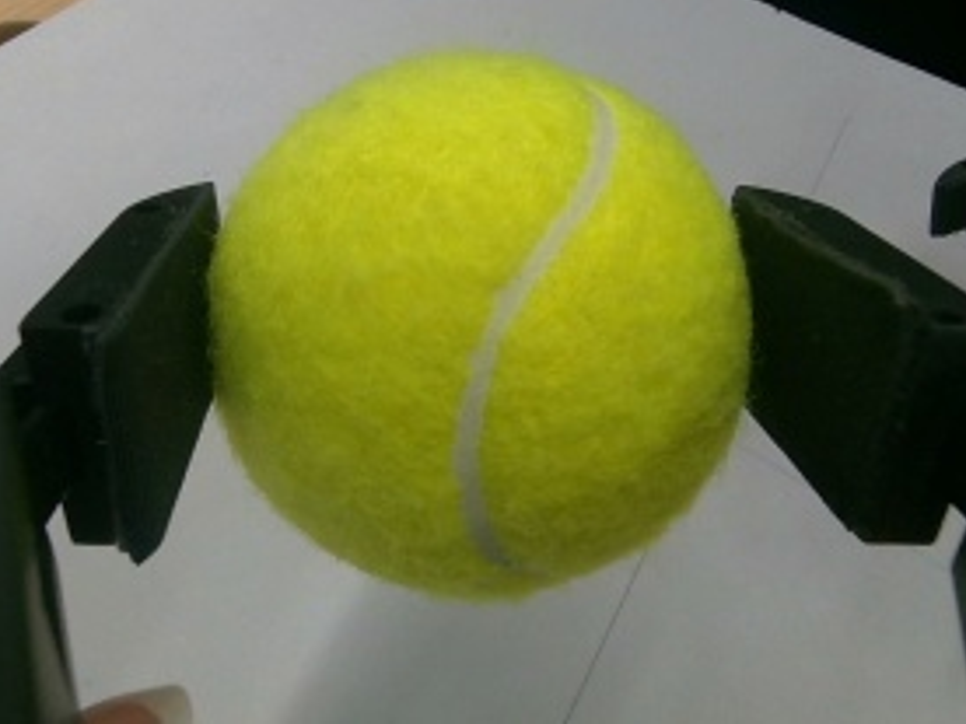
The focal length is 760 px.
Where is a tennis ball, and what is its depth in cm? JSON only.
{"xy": [477, 278], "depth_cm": 7.8}
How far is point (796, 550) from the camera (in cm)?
22.1
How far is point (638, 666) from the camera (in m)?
0.20
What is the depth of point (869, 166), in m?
0.32
